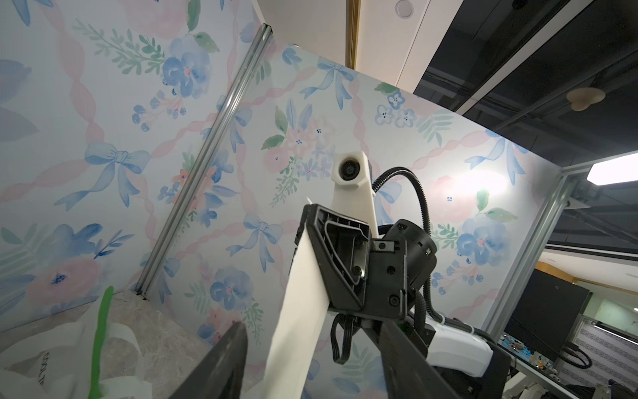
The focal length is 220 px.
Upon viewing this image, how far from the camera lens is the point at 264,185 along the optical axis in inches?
29.49

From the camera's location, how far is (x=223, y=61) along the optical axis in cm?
68.0

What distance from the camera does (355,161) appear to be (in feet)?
0.736

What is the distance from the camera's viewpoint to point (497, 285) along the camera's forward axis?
2.151ft

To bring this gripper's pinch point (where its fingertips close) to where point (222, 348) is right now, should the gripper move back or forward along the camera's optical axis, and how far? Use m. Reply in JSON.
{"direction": "back", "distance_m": 0.019}

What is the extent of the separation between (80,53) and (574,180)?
119.7cm

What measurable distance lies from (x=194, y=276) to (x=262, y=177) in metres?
0.397

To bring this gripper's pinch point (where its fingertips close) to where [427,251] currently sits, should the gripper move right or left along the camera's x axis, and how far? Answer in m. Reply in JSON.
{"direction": "right", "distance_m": 0.126}

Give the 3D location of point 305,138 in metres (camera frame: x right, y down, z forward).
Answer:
(-0.029, -0.201, 0.737)

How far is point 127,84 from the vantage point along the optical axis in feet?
1.569

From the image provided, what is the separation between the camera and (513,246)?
0.654 metres

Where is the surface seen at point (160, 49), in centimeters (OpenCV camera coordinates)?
(-34.9, -32.9, 50.7)

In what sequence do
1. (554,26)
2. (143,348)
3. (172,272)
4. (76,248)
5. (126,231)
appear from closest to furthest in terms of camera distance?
(76,248) < (143,348) < (126,231) < (172,272) < (554,26)

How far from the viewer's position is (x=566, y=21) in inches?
50.09

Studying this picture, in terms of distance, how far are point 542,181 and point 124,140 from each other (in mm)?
1120

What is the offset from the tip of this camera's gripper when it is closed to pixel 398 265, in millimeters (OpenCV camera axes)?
(66, -5, 79)

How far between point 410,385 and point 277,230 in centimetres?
68.6

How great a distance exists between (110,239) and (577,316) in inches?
54.07

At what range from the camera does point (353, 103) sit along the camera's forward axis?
2.364ft

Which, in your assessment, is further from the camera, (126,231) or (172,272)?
(172,272)

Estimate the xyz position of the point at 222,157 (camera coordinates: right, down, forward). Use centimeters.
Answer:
(-32.0, -14.8, 77.5)

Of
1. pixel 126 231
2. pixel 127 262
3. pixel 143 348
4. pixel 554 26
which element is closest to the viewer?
pixel 143 348

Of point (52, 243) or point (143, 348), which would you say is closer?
point (52, 243)

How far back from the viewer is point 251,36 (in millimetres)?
735

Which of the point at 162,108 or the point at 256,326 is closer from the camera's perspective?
the point at 162,108

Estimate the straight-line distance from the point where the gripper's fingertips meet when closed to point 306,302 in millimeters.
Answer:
36

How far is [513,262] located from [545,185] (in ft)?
0.753
